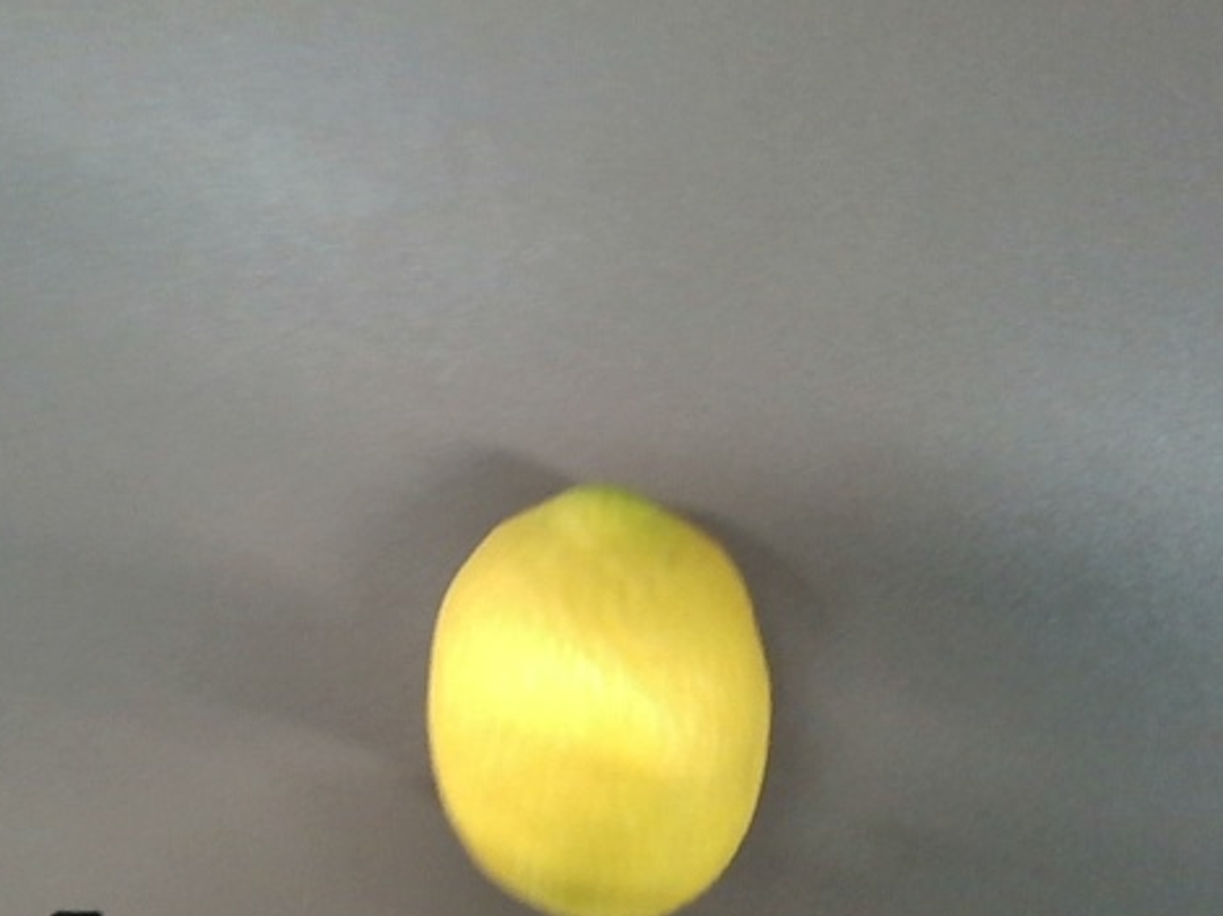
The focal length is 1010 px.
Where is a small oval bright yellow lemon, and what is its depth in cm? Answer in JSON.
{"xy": [597, 701], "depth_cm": 15.8}
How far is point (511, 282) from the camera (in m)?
0.207
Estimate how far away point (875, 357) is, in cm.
20.0
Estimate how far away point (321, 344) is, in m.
0.216
